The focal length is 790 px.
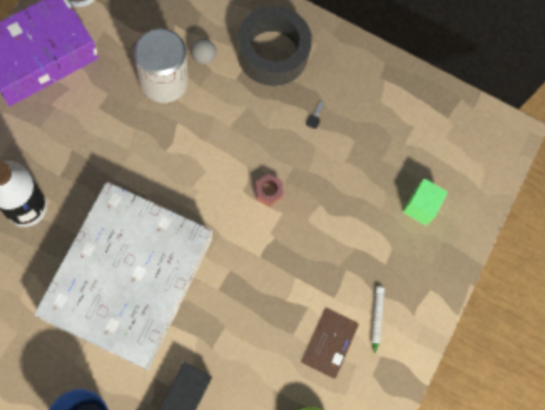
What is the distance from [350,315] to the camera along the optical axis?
1.145 meters

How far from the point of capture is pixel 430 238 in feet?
3.888

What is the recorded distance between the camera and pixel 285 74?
47.11 inches

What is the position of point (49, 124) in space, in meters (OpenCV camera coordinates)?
(-0.338, -0.122, 1.186)

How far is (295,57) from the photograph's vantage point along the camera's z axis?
3.920 ft

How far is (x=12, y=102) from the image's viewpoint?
3.881 ft

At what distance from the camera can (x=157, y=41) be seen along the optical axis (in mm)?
1117

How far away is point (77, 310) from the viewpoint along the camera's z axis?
1.056 meters

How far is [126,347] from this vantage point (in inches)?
41.29

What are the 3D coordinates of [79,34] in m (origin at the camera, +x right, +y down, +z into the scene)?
(-0.289, -0.255, 1.165)

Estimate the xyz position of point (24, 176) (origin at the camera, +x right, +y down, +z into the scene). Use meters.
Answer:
(-0.327, -0.038, 1.033)

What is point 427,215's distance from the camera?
3.778ft
